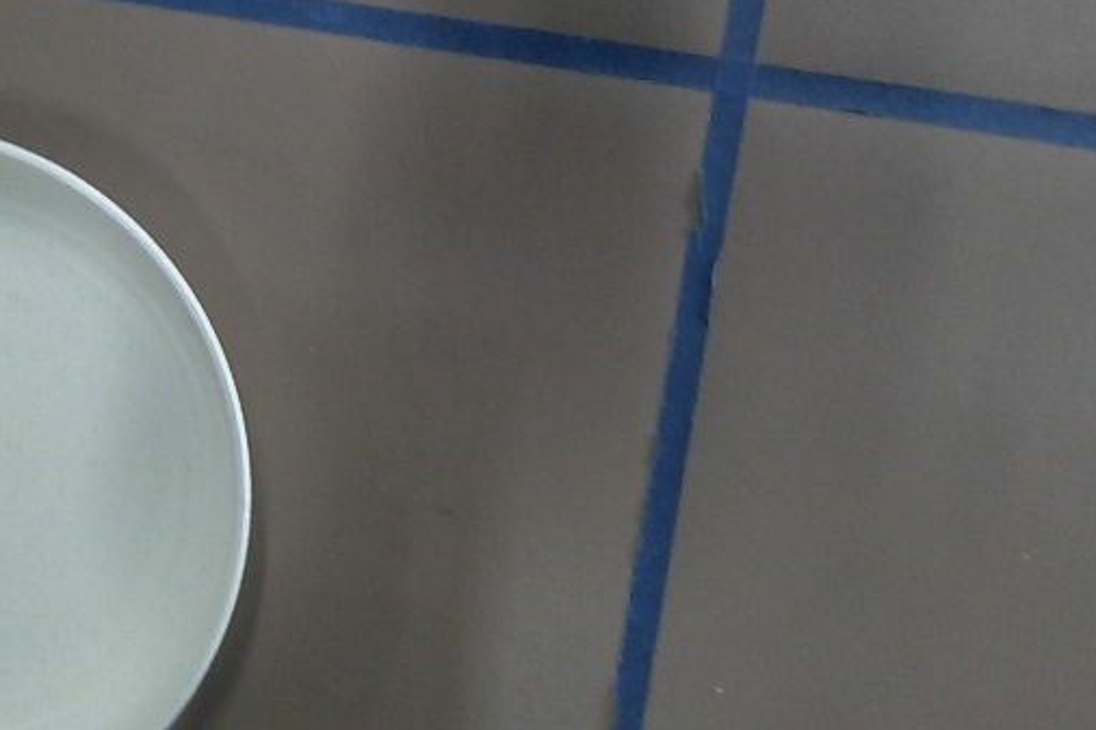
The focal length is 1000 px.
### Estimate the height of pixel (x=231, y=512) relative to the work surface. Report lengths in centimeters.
About 1.5cm.

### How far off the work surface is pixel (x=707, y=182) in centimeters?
About 0.0cm.

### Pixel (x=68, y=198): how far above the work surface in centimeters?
About 1.5cm.

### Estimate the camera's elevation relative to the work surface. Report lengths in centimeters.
About 29.7cm.

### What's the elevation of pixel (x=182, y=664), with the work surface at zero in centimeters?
About 1.8cm.

